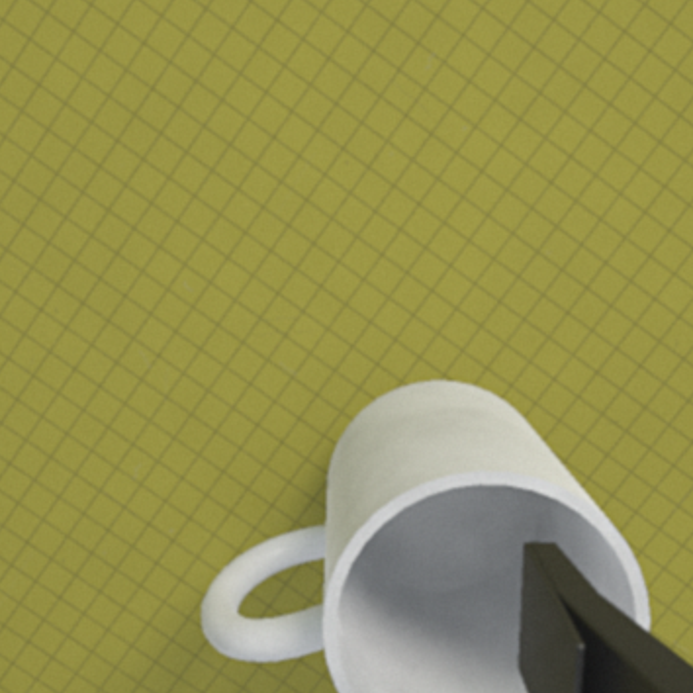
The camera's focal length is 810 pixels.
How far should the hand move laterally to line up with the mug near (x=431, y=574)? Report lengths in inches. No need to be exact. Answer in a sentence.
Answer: The arm's lateral step to align the jaws with the mug near (x=431, y=574) is 2 in right.
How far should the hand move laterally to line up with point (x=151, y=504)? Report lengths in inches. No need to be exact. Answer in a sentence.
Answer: The arm's lateral step to align the jaws with point (x=151, y=504) is 2 in left.
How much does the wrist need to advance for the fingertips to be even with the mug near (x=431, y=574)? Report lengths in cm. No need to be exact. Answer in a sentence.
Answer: Looking down the gripper's axis, the fingertips are behind the mug near (x=431, y=574) by 13 cm.
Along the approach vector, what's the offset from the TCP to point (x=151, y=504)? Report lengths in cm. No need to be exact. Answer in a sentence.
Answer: Along the tool axis, point (x=151, y=504) sits beyond the tool tip by 14 cm.
